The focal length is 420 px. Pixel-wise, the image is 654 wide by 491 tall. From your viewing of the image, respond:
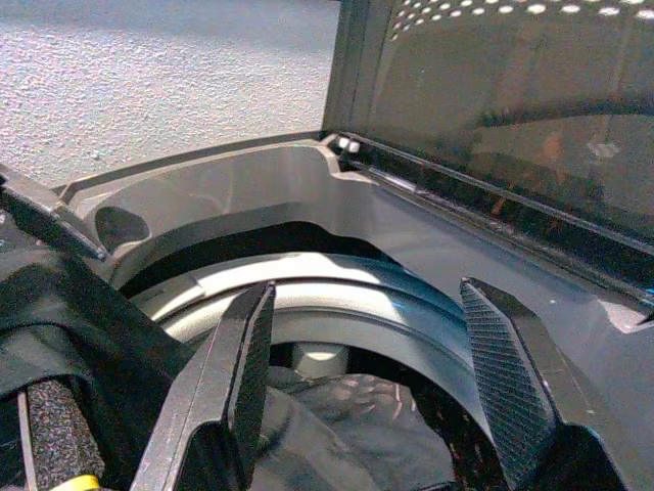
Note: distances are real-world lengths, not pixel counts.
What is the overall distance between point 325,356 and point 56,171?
334 millimetres

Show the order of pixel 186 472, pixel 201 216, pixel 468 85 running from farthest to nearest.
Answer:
pixel 201 216
pixel 468 85
pixel 186 472

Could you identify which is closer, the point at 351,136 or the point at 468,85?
the point at 468,85

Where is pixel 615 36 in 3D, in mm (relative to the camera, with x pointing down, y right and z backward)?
(-122, 173, -246)

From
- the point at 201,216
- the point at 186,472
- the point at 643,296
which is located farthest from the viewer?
the point at 201,216

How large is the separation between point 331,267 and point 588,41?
0.289 metres

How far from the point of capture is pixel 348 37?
42.1 centimetres

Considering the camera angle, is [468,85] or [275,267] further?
[275,267]

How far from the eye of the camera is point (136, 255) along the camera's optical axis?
34.7 cm

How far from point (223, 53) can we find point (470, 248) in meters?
0.295

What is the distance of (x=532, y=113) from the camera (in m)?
0.292

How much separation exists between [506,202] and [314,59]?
0.849 ft

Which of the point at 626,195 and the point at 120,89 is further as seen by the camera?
the point at 120,89

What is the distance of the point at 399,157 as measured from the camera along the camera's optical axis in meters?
0.386

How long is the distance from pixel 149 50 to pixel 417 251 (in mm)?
296

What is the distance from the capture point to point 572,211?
0.925 feet

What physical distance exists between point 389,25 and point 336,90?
91 mm

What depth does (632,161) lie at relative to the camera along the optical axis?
0.249 meters

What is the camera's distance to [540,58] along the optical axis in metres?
0.282

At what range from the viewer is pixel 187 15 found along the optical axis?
14.59 inches

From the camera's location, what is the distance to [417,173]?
370 mm

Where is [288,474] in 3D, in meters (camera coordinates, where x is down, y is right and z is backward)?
(0.171, -0.028, -0.299)

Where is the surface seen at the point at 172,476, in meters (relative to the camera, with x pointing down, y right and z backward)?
(0.036, -0.024, -0.062)
